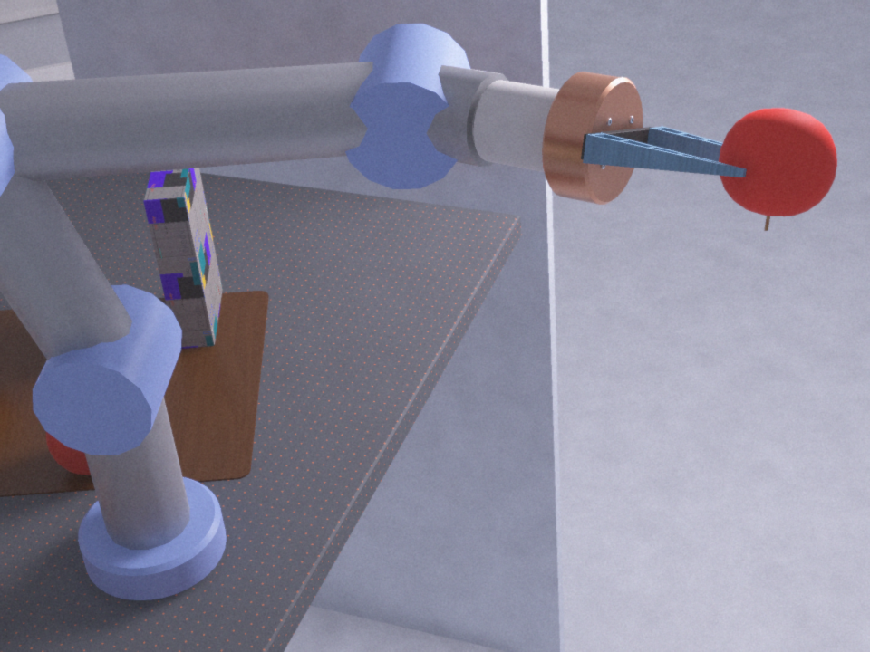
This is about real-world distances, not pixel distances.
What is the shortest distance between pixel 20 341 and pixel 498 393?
2.003ft

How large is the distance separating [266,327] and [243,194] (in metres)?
0.258

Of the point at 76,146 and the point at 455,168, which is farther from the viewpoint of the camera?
the point at 455,168

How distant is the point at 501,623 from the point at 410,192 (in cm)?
69.7

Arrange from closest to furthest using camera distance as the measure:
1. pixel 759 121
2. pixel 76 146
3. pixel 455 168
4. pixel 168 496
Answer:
pixel 759 121 → pixel 76 146 → pixel 168 496 → pixel 455 168

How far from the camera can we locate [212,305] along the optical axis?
1.389 m

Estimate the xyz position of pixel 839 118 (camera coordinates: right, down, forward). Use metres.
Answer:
(0.899, -0.462, 3.226)

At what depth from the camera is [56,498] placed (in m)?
1.227

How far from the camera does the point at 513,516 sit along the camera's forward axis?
189.9cm

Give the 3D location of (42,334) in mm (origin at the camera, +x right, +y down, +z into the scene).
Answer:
(-271, 6, 1002)

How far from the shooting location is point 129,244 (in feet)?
5.065

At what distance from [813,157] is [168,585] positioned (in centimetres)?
57.9

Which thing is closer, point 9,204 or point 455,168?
point 9,204

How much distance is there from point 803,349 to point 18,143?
1886 mm

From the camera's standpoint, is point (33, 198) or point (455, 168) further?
point (455, 168)

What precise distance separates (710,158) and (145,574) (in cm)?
52.1

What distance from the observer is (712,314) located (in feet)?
8.773

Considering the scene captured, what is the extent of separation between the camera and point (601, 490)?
231.9cm

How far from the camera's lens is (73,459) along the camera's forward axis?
121.0 cm

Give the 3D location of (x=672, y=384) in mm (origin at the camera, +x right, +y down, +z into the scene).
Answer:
(413, 101, 2520)

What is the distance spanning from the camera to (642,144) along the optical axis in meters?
0.910

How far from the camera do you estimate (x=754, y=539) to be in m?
2.208

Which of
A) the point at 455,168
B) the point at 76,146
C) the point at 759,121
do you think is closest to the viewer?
the point at 759,121
